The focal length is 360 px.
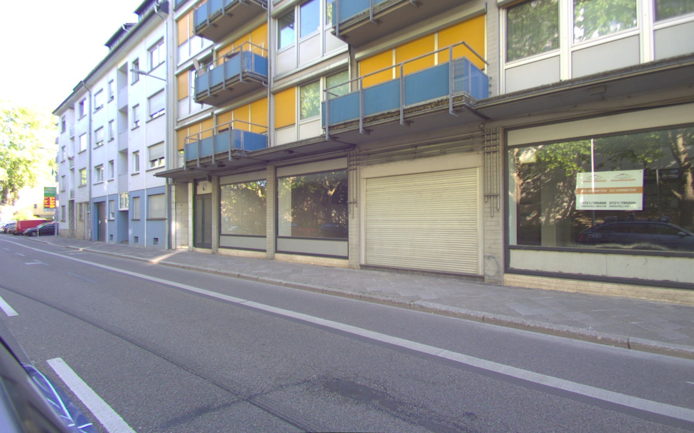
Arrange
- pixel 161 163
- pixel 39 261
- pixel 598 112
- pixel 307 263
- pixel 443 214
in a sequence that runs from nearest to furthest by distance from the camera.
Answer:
1. pixel 598 112
2. pixel 443 214
3. pixel 307 263
4. pixel 39 261
5. pixel 161 163

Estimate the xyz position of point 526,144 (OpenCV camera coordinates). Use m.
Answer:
(3.86, -1.44, 7.55)

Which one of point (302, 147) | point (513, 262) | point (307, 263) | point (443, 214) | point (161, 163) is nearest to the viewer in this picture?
point (513, 262)

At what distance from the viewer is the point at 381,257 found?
10066 millimetres

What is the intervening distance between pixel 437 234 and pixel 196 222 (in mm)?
12359

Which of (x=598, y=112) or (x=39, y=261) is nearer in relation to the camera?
(x=598, y=112)

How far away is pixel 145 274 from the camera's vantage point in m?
11.2

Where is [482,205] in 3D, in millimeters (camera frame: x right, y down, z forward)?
(3183, -220, 8181)

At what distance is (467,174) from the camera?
841cm

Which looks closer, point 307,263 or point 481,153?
point 481,153

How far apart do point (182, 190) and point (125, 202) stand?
301 inches

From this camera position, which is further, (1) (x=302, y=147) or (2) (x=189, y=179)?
(2) (x=189, y=179)

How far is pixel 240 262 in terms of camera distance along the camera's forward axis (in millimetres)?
12987

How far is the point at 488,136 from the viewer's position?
314 inches

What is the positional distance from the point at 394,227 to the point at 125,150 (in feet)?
70.8

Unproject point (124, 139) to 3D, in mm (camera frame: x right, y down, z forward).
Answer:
(-14368, -4927, 23900)

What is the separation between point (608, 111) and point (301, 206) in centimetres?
1471

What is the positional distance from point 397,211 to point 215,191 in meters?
9.38

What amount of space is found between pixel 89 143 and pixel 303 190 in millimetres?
21399

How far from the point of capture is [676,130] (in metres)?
6.37

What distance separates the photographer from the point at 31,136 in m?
72.8

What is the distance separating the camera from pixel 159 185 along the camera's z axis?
19.7 metres

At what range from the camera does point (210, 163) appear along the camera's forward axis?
1346 cm
